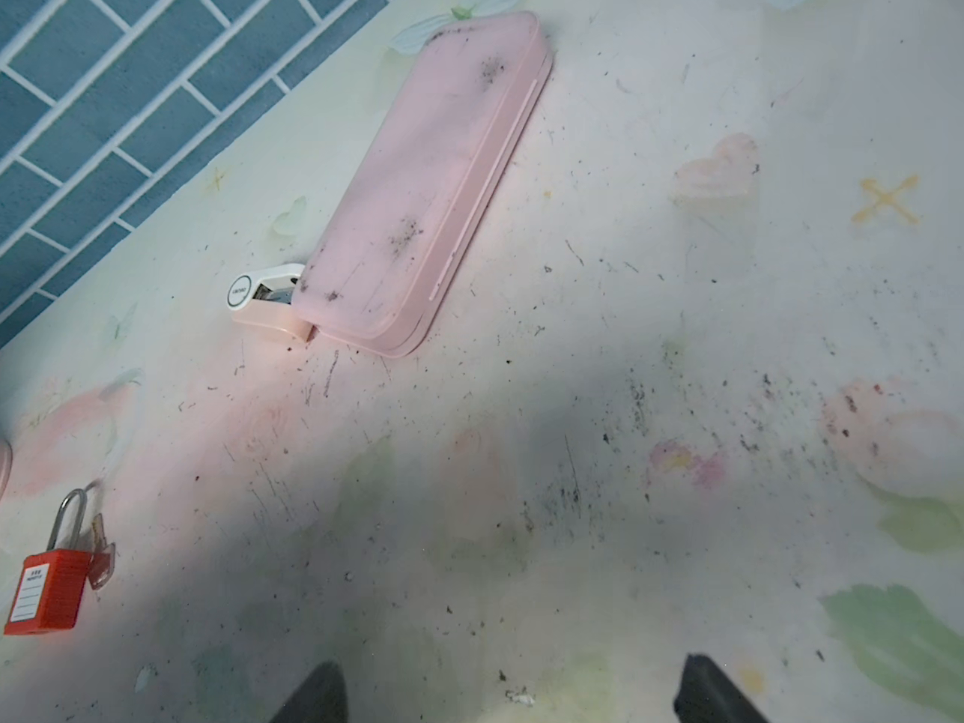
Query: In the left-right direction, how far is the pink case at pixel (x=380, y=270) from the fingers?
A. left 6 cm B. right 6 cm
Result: A
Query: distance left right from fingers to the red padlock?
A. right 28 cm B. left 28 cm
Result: B
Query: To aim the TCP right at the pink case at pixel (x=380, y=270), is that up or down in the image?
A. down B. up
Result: B
